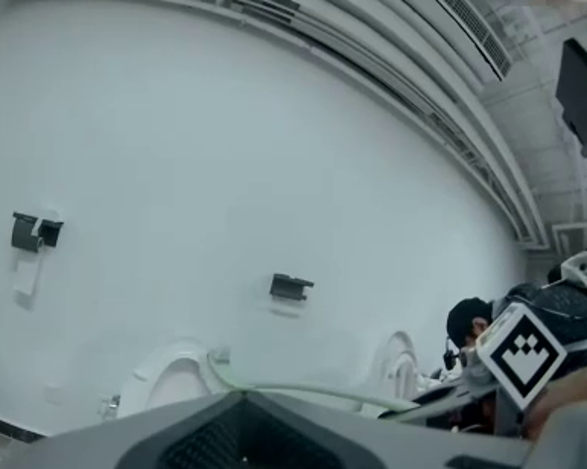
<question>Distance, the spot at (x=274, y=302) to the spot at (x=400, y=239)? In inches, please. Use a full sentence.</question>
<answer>The straight-line distance between the spot at (x=274, y=302) and the spot at (x=400, y=239) is 39.5 inches.</answer>
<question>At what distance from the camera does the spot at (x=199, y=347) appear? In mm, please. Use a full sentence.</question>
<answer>The spot at (x=199, y=347) has a depth from the camera of 589 millimetres.</answer>
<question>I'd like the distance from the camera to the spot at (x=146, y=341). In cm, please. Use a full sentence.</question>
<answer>The z-distance from the camera to the spot at (x=146, y=341) is 75.0 centimetres.</answer>
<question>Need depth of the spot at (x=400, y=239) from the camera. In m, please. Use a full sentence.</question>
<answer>The range from the camera to the spot at (x=400, y=239) is 1.559 metres.</answer>
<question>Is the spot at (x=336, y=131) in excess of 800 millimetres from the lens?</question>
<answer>Yes</answer>
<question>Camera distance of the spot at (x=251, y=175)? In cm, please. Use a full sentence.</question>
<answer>Measured from the camera, the spot at (x=251, y=175) is 109.9 centimetres away.</answer>
